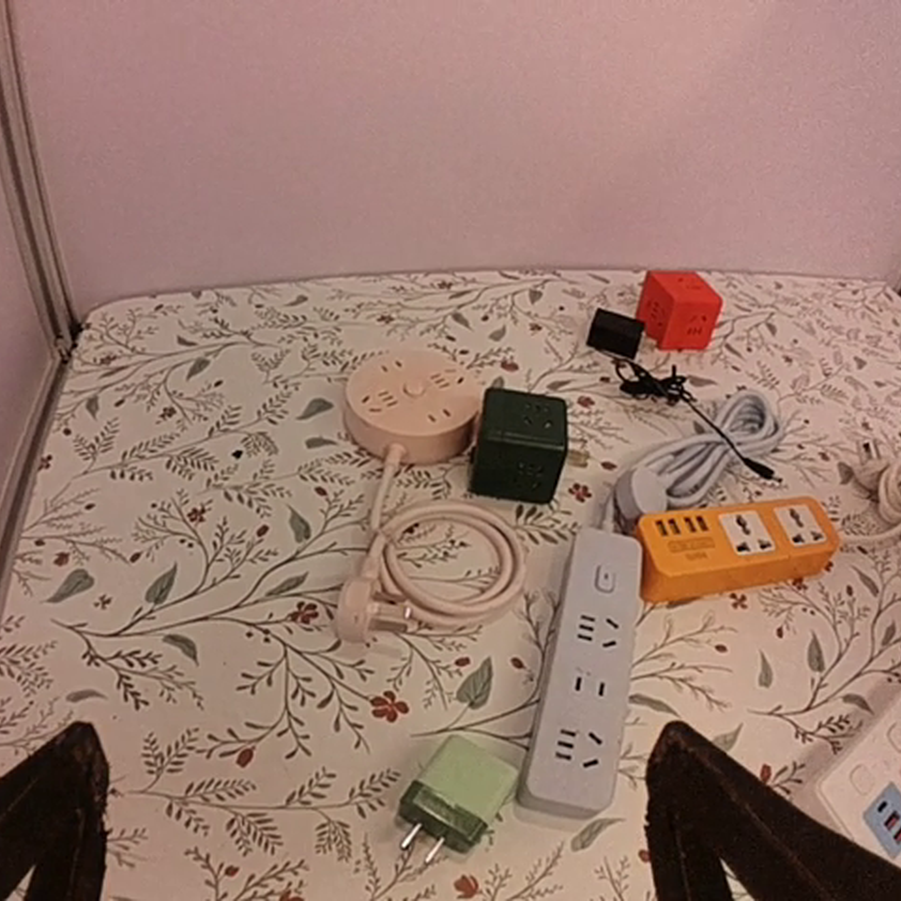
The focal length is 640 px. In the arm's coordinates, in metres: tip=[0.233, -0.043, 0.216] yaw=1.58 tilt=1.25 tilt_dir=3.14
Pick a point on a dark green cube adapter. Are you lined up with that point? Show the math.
Dark green cube adapter: pixel (520, 451)
Spot straight below the gripper: below the image
Offset right in the image ≈ 0.096 m
Offset up in the image ≈ 0.253 m
Image right, in the arm's axes = (cos(yaw), sin(yaw)) = (cos(1.58), sin(1.58)) = (-0.009, 1.000)
Image up, in the arm's axes = (-sin(yaw), cos(yaw)) = (-1.000, -0.009)
Move = offset right × image right + offset up × image up = 0.096 × (-0.009, 1.000) + 0.253 × (-1.000, -0.009) = (-0.254, 0.094) m
Target = tip + move = (0.233, -0.043) + (-0.254, 0.094) = (-0.021, 0.051) m
Length of the move = √((-0.254)² + 0.094²) = 0.271 m
Lined up (within 0.02 m)? 0.271 ≥ 0.02, so no
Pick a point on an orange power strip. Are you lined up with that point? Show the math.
Orange power strip: pixel (712, 549)
Spot straight below the gripper: below the image
Offset right in the image ≈ 0.216 m
Offset up in the image ≈ 0.185 m
Image right, in the arm's axes = (cos(yaw), sin(yaw)) = (cos(1.58), sin(1.58)) = (-0.009, 1.000)
Image up, in the arm's axes = (-sin(yaw), cos(yaw)) = (-1.000, -0.009)
Move = offset right × image right + offset up × image up = 0.216 × (-0.009, 1.000) + 0.185 × (-1.000, -0.009) = (-0.187, 0.214) m
Target = tip + move = (0.233, -0.043) + (-0.187, 0.214) = (0.046, 0.171) m
Length of the move = √((-0.187)² + 0.214²) = 0.284 m
Lined up (within 0.02 m)? 0.284 ≥ 0.02, so no
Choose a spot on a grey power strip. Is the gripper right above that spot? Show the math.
Grey power strip: pixel (571, 768)
Spot straight below the gripper: below the image
Offset right in the image ≈ 0.100 m
Offset up in the image ≈ 0.057 m
Image right, in the arm's axes = (cos(yaw), sin(yaw)) = (cos(1.58), sin(1.58)) = (-0.009, 1.000)
Image up, in the arm's axes = (-sin(yaw), cos(yaw)) = (-1.000, -0.009)
Move = offset right × image right + offset up × image up = 0.100 × (-0.009, 1.000) + 0.057 × (-1.000, -0.009) = (-0.058, 0.099) m
Target = tip + move = (0.233, -0.043) + (-0.058, 0.099) = (0.175, 0.056) m
Length of the move = √((-0.058)² + 0.099²) = 0.115 m
Lined up (within 0.02 m)? 0.115 ≥ 0.02, so no
